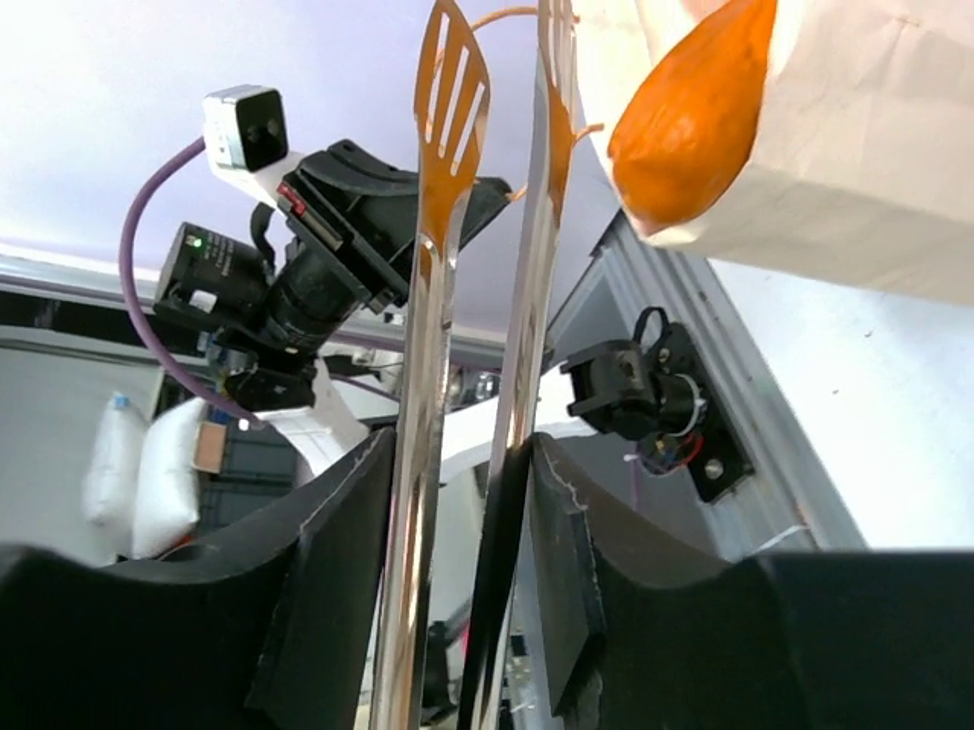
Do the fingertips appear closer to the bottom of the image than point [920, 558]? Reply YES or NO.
NO
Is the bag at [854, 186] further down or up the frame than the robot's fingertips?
up
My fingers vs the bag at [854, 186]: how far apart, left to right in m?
0.150 right
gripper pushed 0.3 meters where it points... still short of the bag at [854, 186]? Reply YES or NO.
NO
